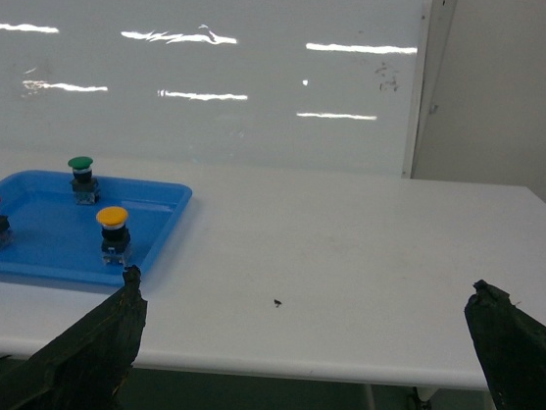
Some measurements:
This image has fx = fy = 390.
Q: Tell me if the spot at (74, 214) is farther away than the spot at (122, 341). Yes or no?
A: Yes.
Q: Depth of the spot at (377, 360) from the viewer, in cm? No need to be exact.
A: 43 centimetres.
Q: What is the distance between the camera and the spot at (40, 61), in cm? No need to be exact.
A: 83 centimetres.
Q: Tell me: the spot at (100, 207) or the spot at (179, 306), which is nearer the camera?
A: The spot at (179, 306).
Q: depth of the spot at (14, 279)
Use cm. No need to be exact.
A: 50 centimetres.
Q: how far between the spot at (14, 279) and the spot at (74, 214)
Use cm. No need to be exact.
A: 16 centimetres.
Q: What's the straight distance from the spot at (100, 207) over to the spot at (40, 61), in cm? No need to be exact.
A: 41 centimetres.
